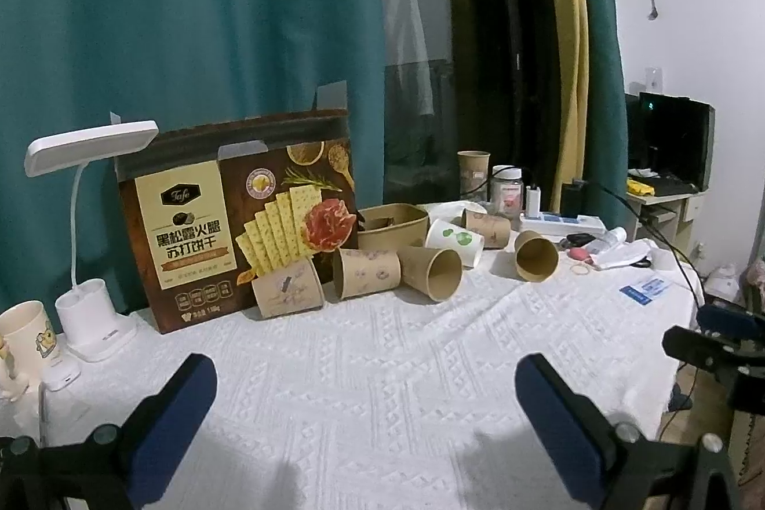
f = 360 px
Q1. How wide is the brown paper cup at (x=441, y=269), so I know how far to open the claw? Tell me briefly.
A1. My estimate is 6.2cm.

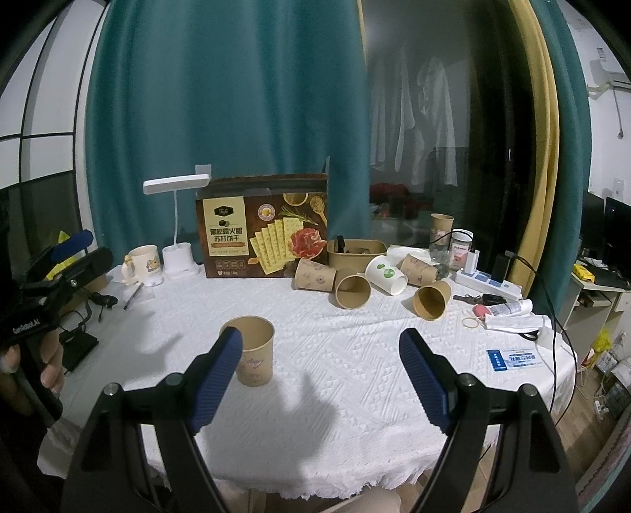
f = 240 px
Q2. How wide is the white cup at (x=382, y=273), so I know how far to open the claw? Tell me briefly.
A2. My estimate is 6.1cm.

